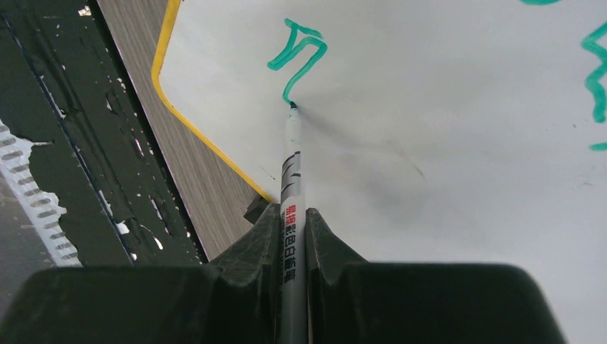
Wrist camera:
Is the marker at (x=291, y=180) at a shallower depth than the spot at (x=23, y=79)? yes
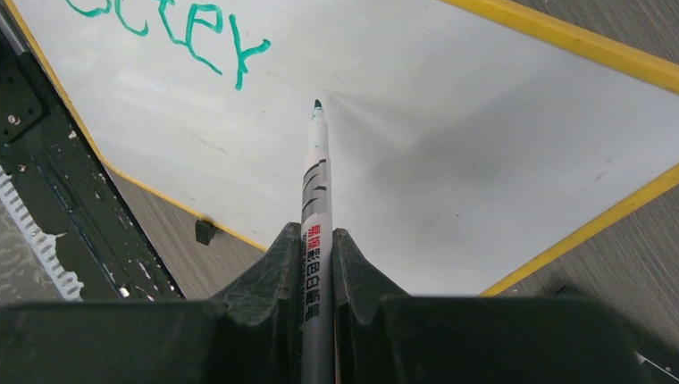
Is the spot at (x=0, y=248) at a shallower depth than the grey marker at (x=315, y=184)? no
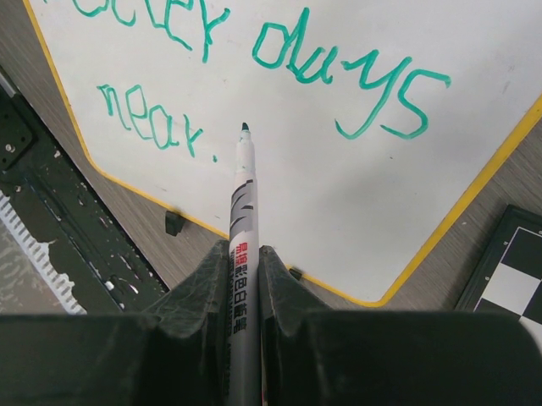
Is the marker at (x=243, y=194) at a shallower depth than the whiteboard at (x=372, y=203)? yes
